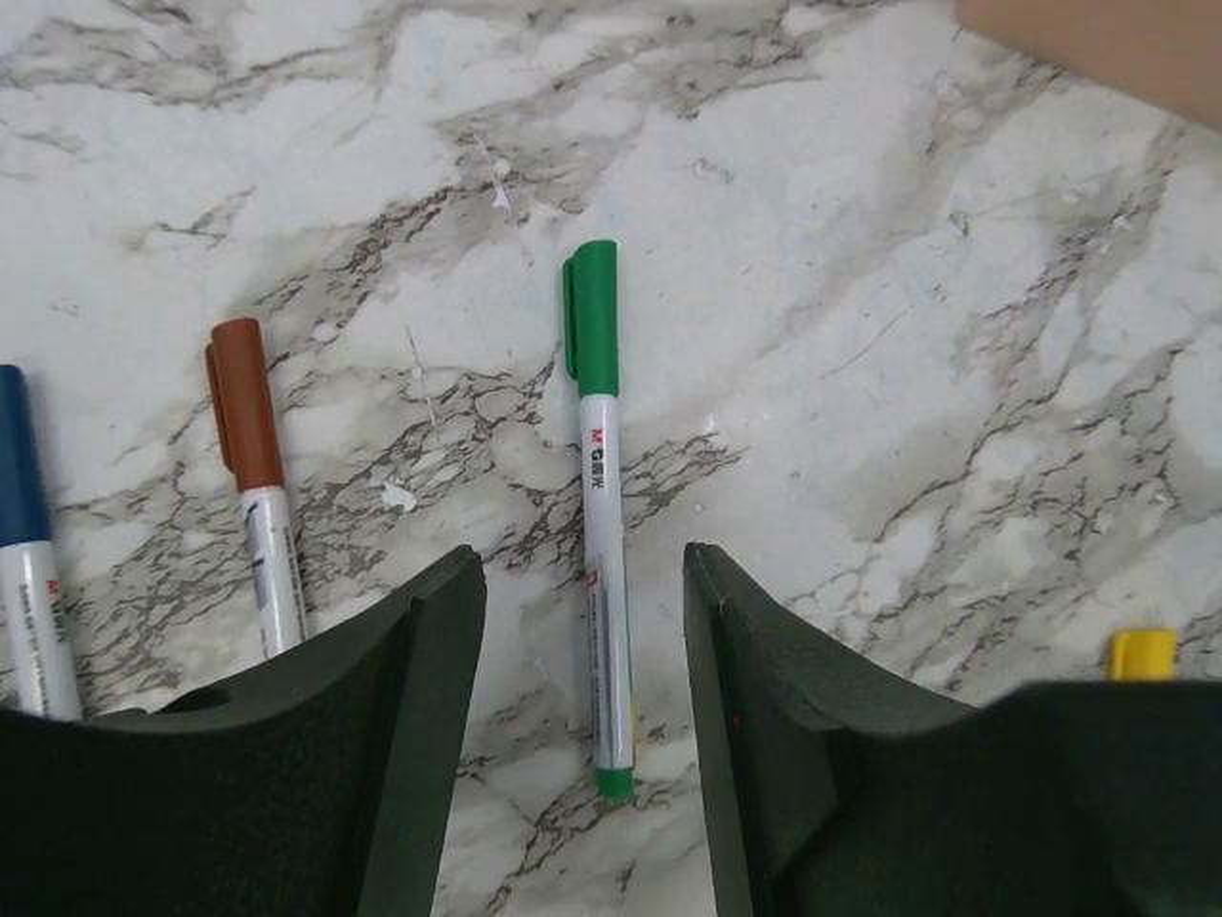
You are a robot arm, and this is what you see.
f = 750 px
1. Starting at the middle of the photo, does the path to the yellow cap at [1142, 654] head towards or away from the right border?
towards
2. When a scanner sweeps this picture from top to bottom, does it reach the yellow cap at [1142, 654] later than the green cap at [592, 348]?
yes
